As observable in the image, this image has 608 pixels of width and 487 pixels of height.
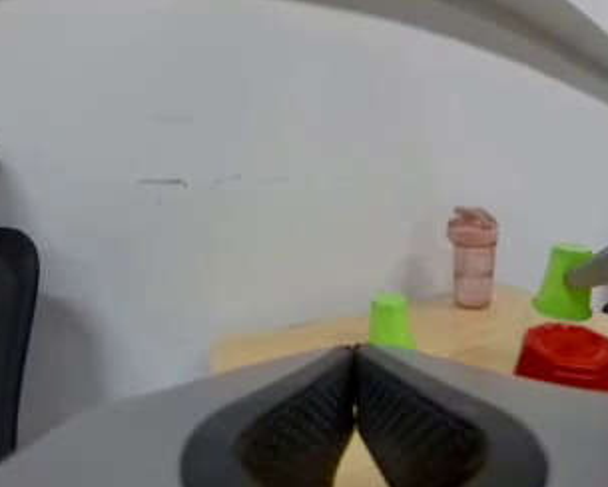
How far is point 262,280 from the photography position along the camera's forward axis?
51.7 cm

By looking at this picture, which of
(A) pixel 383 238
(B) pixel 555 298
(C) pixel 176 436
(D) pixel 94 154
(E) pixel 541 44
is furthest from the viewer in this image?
(E) pixel 541 44

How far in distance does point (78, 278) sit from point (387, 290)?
21.74 inches

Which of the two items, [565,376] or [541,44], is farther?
[541,44]

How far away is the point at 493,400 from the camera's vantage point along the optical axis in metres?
0.067

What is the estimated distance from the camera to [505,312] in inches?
18.17

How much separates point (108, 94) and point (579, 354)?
0.608 m

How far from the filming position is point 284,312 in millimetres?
533

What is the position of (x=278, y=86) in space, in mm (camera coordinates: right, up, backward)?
(-50, 270, -477)

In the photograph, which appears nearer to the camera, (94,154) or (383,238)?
(94,154)

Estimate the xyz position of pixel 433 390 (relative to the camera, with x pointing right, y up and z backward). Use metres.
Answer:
(0.035, -0.042, -0.077)

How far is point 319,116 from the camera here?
50.4 cm

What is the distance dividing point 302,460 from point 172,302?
1.481ft

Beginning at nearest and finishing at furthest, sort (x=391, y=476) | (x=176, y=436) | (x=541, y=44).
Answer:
(x=176, y=436), (x=391, y=476), (x=541, y=44)

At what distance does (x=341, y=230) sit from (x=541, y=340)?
1.437ft

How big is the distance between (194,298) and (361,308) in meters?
0.306

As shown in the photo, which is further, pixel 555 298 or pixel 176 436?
pixel 555 298

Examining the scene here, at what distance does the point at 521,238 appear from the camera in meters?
0.694

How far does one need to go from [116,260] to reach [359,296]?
0.429 metres

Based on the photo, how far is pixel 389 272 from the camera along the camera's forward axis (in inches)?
22.99

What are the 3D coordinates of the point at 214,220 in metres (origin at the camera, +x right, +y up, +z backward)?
(-0.147, 0.036, -0.483)

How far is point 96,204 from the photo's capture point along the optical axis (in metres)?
0.429

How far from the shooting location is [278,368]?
99mm
